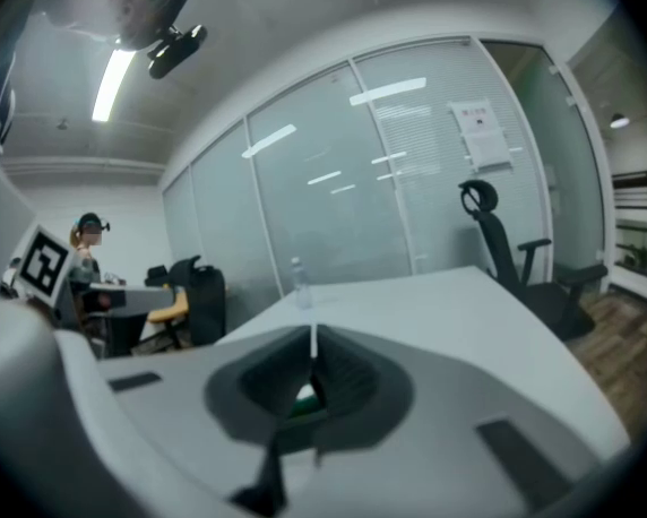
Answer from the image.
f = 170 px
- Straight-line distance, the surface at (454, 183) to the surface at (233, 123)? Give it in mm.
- 2037 mm
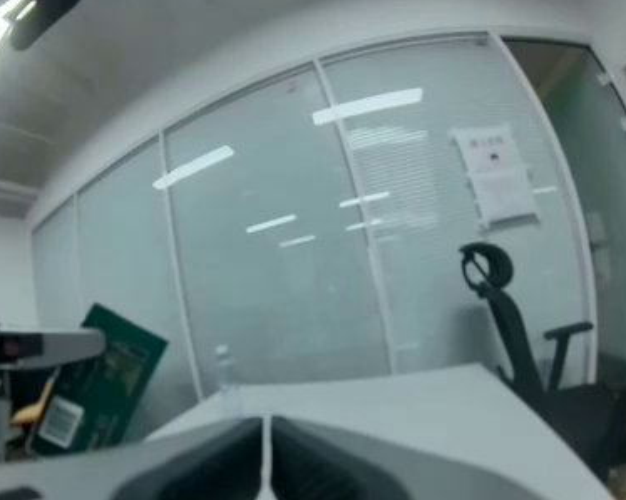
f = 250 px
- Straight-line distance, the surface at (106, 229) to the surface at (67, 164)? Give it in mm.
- 1191 mm
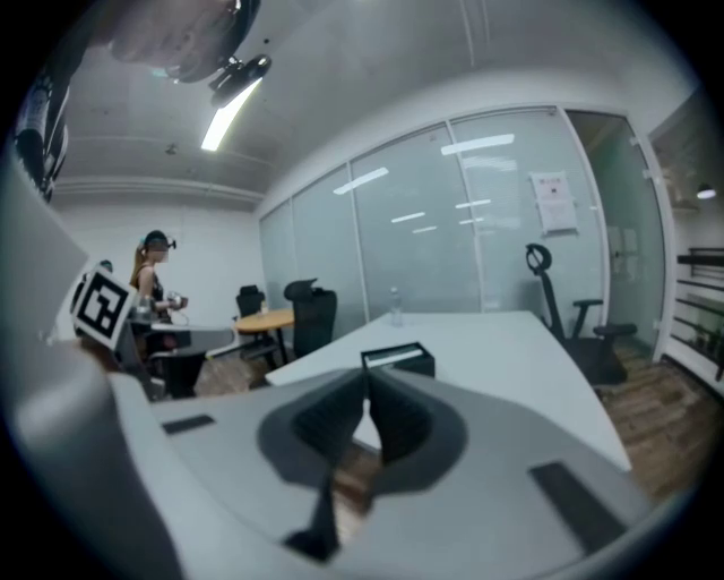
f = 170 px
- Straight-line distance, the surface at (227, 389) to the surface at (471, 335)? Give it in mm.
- 2400 mm
